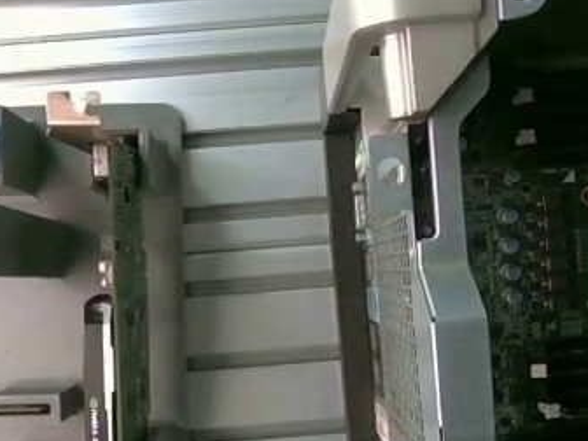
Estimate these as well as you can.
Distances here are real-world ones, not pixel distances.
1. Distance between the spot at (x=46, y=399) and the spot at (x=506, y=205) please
My estimate is 25.2 cm.
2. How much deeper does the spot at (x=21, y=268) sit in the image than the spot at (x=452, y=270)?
The spot at (x=21, y=268) is farther by 8.4 cm.
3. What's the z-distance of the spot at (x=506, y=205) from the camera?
Close to 35.5 cm.
